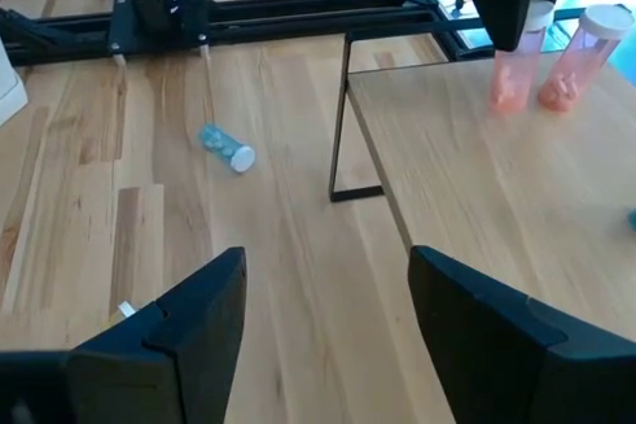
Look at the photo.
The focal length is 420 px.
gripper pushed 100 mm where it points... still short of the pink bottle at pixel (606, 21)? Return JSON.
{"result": true}
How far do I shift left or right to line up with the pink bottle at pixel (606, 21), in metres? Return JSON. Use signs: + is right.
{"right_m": 0.163}
